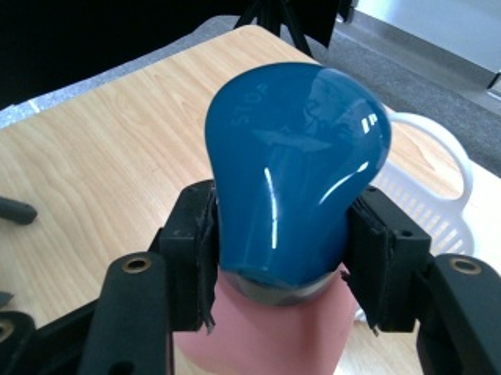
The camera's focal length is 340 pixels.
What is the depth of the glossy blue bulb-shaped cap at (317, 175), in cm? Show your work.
True span ≈ 3.7 cm
Edge pixels: (213, 175), (374, 175)
Apparent span = 374 - 213 = 161 px
Depth = focal length · true span / apparent span = 340 · 3.7 / 161 = 7.8 cm
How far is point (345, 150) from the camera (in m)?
0.07
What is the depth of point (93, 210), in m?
0.35
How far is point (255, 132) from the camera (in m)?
0.08
